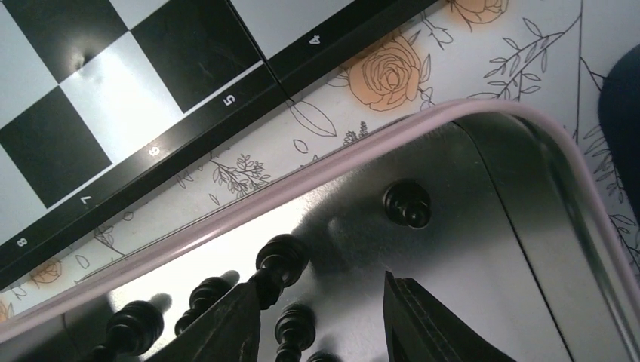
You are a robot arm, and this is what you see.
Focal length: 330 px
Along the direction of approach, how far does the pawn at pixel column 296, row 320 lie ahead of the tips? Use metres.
0.015m
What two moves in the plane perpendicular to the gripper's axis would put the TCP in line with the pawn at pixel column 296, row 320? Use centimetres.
1.1cm to the left, then 2.6cm down
